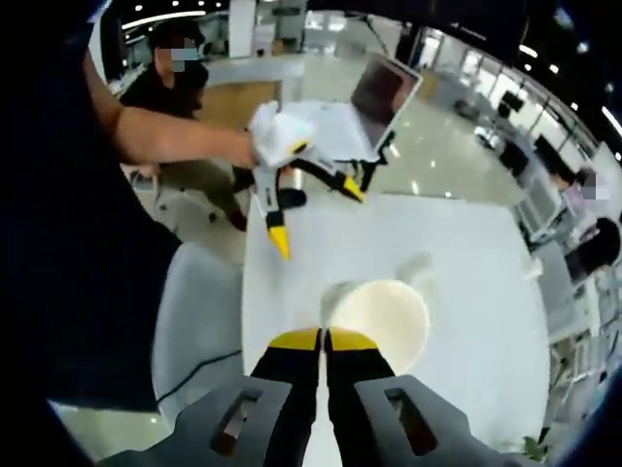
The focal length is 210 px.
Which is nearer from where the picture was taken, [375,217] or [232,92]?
[375,217]

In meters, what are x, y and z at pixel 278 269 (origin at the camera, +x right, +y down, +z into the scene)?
(-0.099, 0.075, 0.467)

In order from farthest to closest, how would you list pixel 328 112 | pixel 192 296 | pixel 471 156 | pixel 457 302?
pixel 471 156
pixel 328 112
pixel 457 302
pixel 192 296

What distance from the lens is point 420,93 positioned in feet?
11.499

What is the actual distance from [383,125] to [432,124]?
3708 millimetres

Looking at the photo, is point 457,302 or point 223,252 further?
point 223,252

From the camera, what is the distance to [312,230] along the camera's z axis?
1.743 feet

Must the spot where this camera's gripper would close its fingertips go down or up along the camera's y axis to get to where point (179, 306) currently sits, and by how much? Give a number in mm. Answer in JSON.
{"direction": "down", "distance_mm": 65}

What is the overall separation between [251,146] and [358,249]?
36.2 cm

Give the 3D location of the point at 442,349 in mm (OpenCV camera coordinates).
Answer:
(307, 286, 395)

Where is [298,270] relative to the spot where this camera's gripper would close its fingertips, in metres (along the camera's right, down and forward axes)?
(-0.063, 0.024, 0.342)

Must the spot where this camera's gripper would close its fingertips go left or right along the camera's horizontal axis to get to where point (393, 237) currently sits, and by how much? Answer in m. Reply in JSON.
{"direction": "right", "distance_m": 0.188}

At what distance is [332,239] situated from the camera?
1.716 feet

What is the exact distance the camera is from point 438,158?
96.14 inches

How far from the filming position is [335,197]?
59.9 centimetres

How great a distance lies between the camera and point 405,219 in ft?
1.926

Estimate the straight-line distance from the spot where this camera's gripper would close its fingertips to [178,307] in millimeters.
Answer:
299

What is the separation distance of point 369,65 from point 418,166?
210.0 centimetres

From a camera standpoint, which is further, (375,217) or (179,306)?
(375,217)

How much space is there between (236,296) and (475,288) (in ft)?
2.227

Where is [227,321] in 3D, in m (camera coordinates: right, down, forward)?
(-0.206, 0.187, 0.393)

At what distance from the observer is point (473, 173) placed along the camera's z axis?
244.9 centimetres

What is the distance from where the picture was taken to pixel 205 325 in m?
0.328

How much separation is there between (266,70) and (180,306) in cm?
202.3

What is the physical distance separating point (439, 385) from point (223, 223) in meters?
1.516

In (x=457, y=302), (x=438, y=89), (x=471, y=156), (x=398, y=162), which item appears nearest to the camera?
(x=457, y=302)

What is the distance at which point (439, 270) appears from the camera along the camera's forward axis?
0.510 meters
